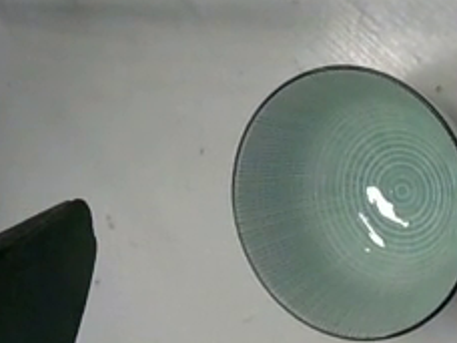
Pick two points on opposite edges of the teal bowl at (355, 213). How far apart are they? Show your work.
Real size ≈ 11.1 cm
Edges: (354, 69), (354, 337)
Size in the image = 337 - 69 = 268 px
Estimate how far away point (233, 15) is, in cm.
41.8
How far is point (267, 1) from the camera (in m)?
0.407
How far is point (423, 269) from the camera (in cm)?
34.1
